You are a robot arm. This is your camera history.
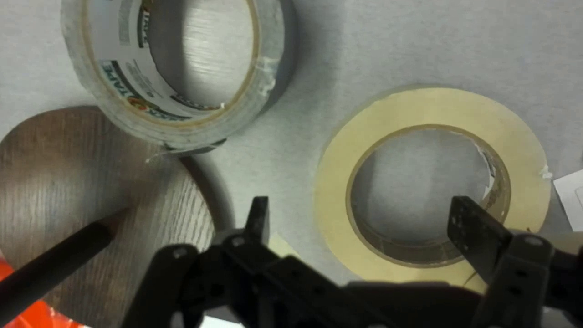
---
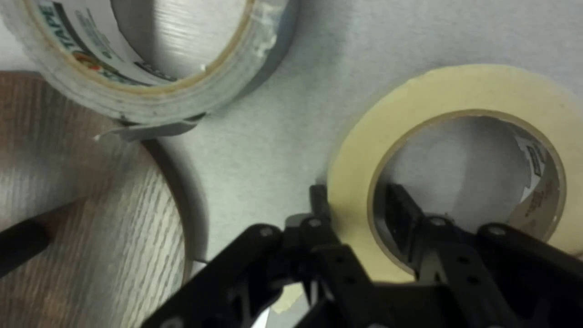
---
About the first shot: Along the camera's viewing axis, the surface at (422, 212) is 0.201 meters out.
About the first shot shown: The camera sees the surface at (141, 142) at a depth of 0.200 meters.
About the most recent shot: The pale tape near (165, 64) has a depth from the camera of 0.161 meters.
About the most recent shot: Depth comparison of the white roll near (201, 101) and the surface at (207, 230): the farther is the surface at (207, 230).
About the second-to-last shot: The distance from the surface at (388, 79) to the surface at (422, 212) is 0.082 meters.
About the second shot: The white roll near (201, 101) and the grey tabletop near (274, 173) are 0.067 meters apart.
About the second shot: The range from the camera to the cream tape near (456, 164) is 0.163 meters.
